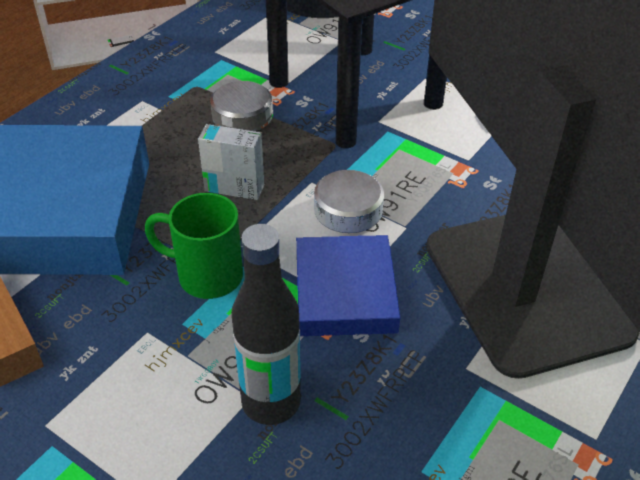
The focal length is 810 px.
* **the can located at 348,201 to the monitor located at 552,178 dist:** 11.1 inches
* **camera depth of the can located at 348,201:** 38.3 inches
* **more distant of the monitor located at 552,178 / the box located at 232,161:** The box
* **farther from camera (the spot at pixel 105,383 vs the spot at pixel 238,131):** The spot at pixel 238,131
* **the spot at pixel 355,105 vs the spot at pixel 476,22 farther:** The spot at pixel 355,105
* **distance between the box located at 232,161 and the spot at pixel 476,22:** 12.8 inches
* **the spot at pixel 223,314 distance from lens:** 35.2 inches
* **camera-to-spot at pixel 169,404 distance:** 32.0 inches
